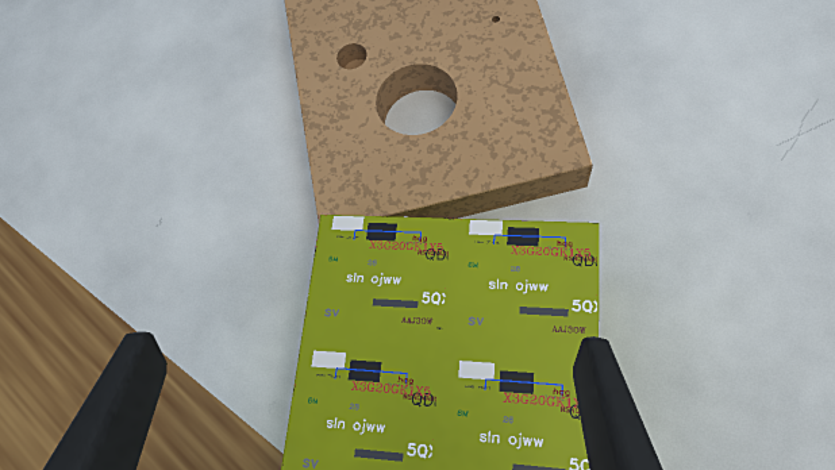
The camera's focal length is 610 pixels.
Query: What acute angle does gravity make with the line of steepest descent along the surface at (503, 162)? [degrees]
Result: 90 deg.
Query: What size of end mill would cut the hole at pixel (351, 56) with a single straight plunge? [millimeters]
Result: 16 mm.
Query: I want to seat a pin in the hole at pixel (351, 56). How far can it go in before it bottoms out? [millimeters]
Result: 13 mm.
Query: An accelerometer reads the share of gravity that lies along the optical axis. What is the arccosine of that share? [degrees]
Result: 23 deg.
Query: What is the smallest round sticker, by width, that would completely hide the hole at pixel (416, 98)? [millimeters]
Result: 42 mm.
